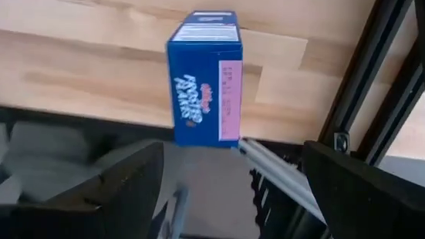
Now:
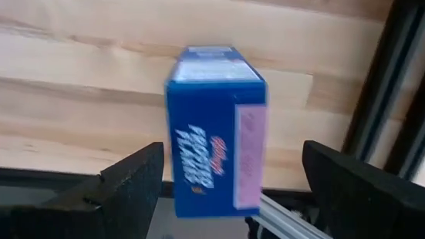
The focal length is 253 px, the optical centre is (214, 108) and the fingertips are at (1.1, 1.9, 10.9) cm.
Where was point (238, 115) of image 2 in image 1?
[220, 67]
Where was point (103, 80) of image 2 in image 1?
[122, 39]
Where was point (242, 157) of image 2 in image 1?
[223, 99]
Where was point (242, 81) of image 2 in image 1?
[224, 41]
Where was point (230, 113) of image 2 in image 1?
[215, 66]
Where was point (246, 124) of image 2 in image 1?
[226, 74]
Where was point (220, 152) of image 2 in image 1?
[208, 95]
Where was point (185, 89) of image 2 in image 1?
[180, 46]
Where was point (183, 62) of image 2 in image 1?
[184, 24]
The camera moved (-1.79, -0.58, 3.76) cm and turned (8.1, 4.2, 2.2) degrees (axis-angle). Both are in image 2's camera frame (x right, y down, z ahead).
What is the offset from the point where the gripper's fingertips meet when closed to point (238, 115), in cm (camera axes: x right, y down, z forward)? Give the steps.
Match in image 1: (220, 67)
Lens distortion: small
Without the rotation = (220, 67) rotated by (-8.1, -4.2, -2.2) degrees = (201, 103)
Disparity in x = 201 - 238 = -37 px
Pixels from centre = 201 - 214 = -13 px
Depth = (focal length * move right - pixels from centre * move ahead) / disparity = (253 * (-1.79) - (-13) * 3.76) / (-37) = (-452.87 - (-48.88)) / (-37) = -403.99 / (-37) = 10.9 cm
Right of the camera = (x - centre x) * depth / focal length = (238 - 214) * 10.9 / 253 = 1.0 cm
Down from the camera = (y - centre y) * depth / focal length = (115 - 108) * 10.9 / 253 = 0.3 cm
From the fingertips = (right, down, depth) - fingertips = (1.0, 0.3, 10.9) - (1.1, 1.9, 10.9) = (-0.1, -1.6, 0.0) cm
Between the fingers? maybe
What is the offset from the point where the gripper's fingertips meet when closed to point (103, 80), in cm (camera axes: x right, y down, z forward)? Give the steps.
Match in image 1: (122, 39)
Lens distortion: small
Without the rotation = (122, 39) rotated by (-8.1, -4.2, -2.2) degrees = (101, 79)
Disparity in x = 101 - 103 = -2 px, too small to triangulate
Depth: about 22.3 cm
Right of the camera = (x - centre x) * depth / focal length = (103 - 214) * 22.3 / 253 = -9.8 cm
Down from the camera = (y - centre y) * depth / focal length = (80 - 108) * 22.3 / 253 = -2.5 cm
From the fingertips = (right, down, depth) - fingertips = (-9.8, -2.5, 22.3) - (1.1, 1.9, 10.9) = (-10.9, -4.4, 11.4) cm
Between the fingers? no
